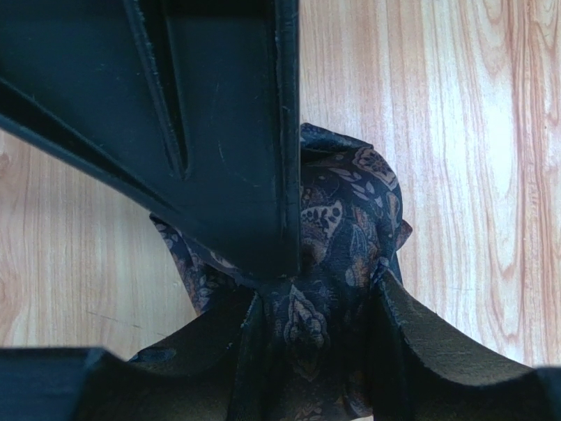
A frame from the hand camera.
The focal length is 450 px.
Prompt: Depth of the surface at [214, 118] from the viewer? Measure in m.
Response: Its depth is about 0.088 metres.

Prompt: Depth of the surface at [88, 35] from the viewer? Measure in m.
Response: Its depth is about 0.079 metres.

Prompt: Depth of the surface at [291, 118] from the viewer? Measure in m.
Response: Its depth is about 0.086 metres.

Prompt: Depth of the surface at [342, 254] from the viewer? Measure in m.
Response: Its depth is about 0.118 metres.

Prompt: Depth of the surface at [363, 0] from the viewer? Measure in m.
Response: Its depth is about 0.171 metres.

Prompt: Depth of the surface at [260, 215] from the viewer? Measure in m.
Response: Its depth is about 0.101 metres.

